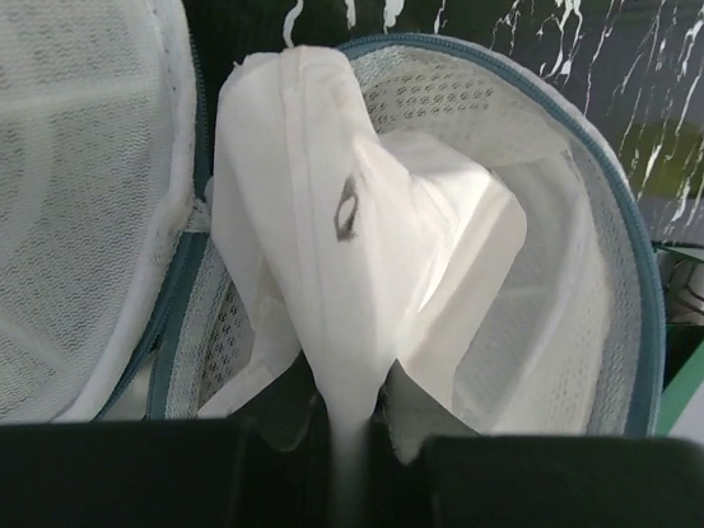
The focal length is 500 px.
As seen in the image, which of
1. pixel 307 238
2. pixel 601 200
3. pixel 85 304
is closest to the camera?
pixel 307 238

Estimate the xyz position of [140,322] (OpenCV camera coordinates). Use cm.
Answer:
(-5.6, 1.6, 13.3)

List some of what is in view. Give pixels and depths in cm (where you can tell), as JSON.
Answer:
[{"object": "laundry bag", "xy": [588, 289]}, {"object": "bra", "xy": [334, 225], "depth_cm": 9.6}, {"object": "teal zip band", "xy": [649, 303]}]

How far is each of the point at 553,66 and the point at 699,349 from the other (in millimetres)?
285

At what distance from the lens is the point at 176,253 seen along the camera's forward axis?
0.136 metres

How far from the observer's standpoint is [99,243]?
0.398ft

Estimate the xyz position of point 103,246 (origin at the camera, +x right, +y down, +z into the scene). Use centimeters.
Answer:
(-6.1, -0.4, 12.2)

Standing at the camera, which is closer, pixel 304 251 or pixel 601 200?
pixel 304 251

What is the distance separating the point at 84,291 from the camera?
0.399 ft

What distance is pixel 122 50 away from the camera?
0.114 metres

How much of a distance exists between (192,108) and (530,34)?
0.536ft

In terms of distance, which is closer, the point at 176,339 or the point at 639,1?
the point at 176,339

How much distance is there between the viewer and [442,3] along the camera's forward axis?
0.178m

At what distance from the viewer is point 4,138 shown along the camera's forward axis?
10.3cm

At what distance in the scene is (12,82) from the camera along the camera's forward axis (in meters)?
0.102

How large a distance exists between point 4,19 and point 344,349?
0.092m

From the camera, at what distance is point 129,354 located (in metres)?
0.133

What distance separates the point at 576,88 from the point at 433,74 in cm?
14.3
